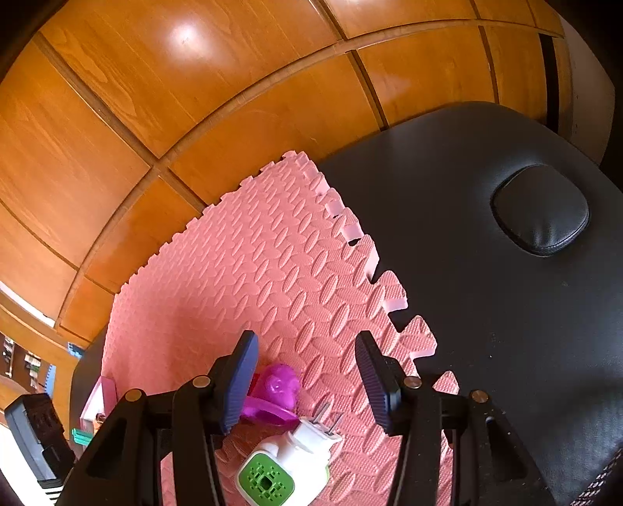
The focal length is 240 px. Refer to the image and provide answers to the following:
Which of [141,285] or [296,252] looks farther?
[141,285]

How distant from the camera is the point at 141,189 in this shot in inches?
13.81

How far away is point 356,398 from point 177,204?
0.439m

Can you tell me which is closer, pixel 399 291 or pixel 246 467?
pixel 246 467

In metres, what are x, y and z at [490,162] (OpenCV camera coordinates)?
(0.237, -0.142, 0.217)

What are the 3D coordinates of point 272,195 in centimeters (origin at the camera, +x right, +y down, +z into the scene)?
(-4.9, -11.0, 33.0)

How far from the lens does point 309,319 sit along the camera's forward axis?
20.0cm

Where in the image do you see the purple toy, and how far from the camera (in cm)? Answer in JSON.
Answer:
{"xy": [277, 393], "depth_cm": 14.4}

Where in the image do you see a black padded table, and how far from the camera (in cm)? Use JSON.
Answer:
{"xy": [487, 273], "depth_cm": 16.7}

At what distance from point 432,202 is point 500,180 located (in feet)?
0.358

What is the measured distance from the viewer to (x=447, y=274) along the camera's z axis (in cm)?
17.4

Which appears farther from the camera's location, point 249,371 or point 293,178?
point 293,178

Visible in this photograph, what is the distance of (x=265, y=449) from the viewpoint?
0.371 feet

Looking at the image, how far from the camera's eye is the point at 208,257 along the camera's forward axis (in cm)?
32.5

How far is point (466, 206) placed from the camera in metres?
0.207

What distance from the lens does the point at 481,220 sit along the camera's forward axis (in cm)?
19.3

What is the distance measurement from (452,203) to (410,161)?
92mm

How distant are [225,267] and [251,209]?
0.323ft

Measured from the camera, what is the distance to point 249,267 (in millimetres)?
270

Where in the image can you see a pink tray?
(105, 393)
